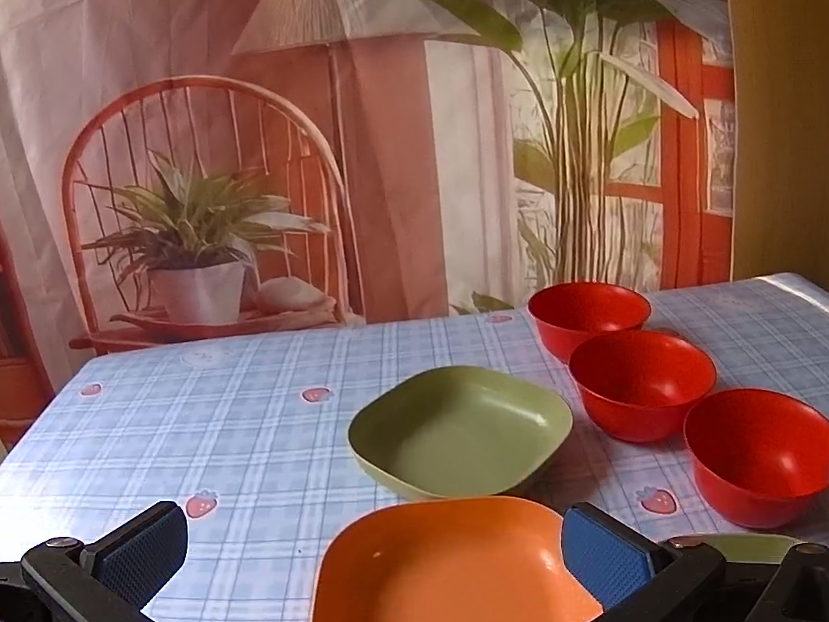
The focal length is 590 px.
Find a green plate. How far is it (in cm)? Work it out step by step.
Location: (454, 432)
Edges: (348, 438), (572, 424)
Span in pixels = √((572 − 348)² + (438 − 424)²) = 224 px
Physical span ≈ 16.6 cm
Distance from the camera = focal length × physical span / span in pixels = 590 × 16.6 / 224 = 43.7 cm
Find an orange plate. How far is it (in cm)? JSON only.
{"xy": [467, 584], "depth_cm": 32.3}
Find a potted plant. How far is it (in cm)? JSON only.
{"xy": [194, 234], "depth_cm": 74.9}
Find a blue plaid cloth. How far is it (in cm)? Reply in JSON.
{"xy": [228, 428], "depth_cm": 51.3}
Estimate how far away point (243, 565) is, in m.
0.366
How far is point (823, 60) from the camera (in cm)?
56.5
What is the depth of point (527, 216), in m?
0.706
